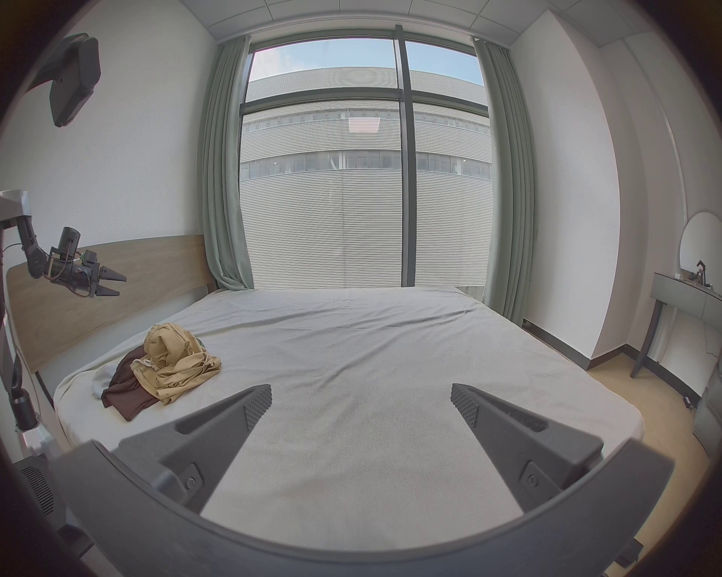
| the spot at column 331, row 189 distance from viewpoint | 1.44 meters |
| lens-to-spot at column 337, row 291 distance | 1.42 meters |
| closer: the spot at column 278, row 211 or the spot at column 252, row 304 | the spot at column 252, row 304 |
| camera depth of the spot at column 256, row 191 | 1.39 meters |
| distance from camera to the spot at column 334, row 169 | 1.40 meters |
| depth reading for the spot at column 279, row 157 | 1.35 meters |
